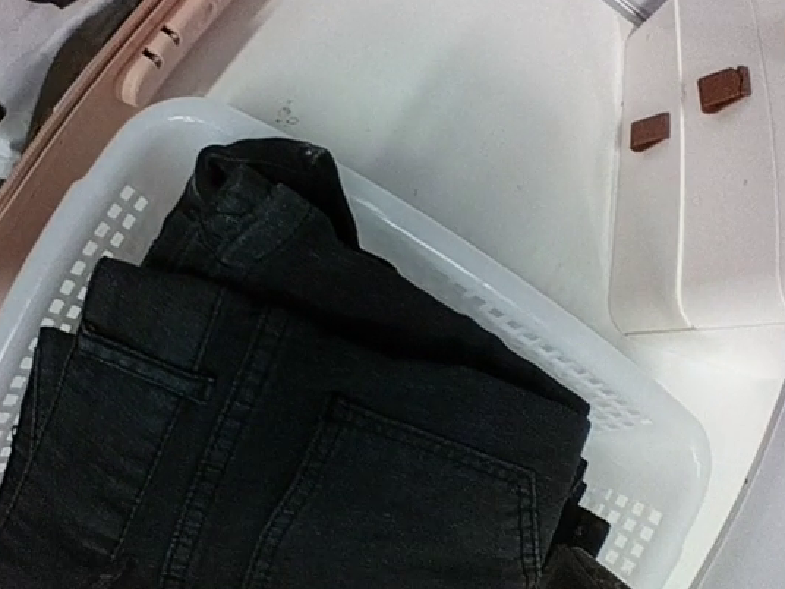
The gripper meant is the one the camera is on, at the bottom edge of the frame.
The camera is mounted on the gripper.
> am I lined up on the jeans located at column 331, row 466 to within 4.1 cm
(yes/no)
No.
> Tell me whether the jaws would still fall short of the jeans located at column 331, row 466 once pushed 23 cm along their axis. (yes/no)
No.
